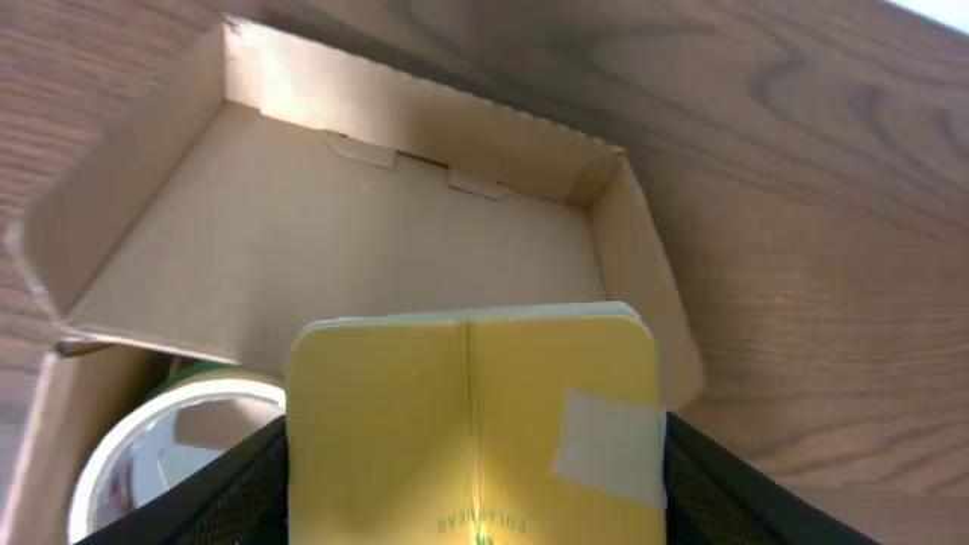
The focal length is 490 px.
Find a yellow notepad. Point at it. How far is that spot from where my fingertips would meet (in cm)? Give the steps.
Where the fingertips would meet: at (479, 450), depth ≈ 9.5 cm
Yellow notepad: at (473, 395), depth ≈ 8.0 cm
Ahead = object depth - fingertip depth = 8.0 - 9.5 = -1.5 cm
Right of the fingertips ≈ -0.1 cm
Down from the fingertips ≈ -1.4 cm
Total distance = √(ahead² + right² + down²) = √((-1.5)² + (-0.1)² + (-1.4)²) = 2.1 cm
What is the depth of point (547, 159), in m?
0.25
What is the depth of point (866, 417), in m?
0.35
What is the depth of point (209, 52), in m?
0.20
